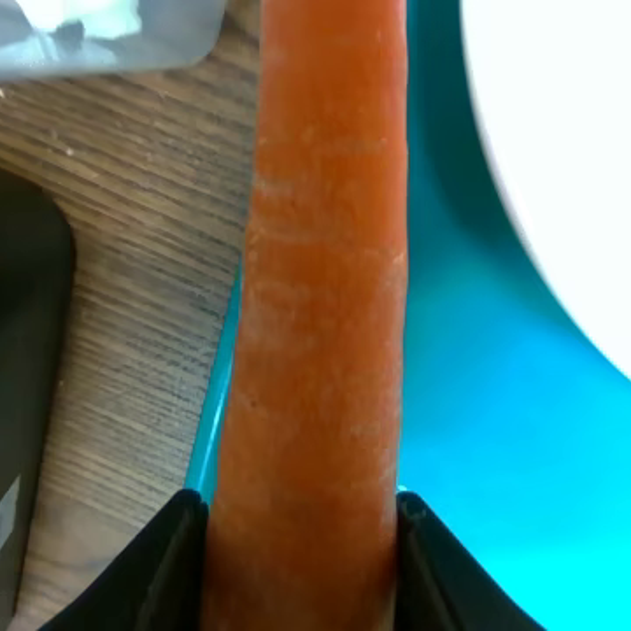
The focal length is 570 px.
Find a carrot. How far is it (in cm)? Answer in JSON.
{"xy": [300, 545], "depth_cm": 7.4}
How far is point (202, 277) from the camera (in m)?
0.140
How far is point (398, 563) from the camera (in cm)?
7.8
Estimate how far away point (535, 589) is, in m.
0.149
